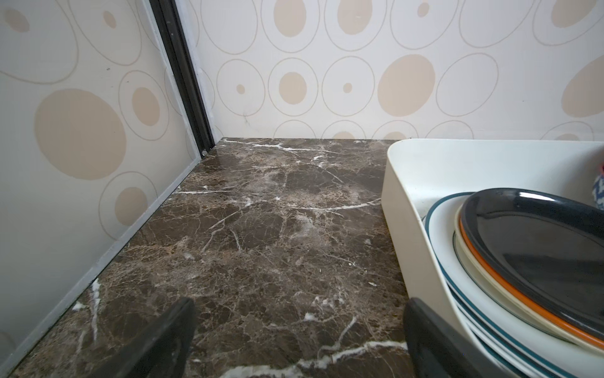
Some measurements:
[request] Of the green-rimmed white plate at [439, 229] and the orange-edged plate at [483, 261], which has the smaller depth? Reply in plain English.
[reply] The orange-edged plate is the nearer one.
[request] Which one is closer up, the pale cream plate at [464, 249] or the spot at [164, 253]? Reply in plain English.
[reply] Pretty sure it's the pale cream plate at [464, 249].
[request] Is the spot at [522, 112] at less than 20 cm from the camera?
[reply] No
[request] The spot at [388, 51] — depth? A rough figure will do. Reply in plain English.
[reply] 39 cm from the camera.
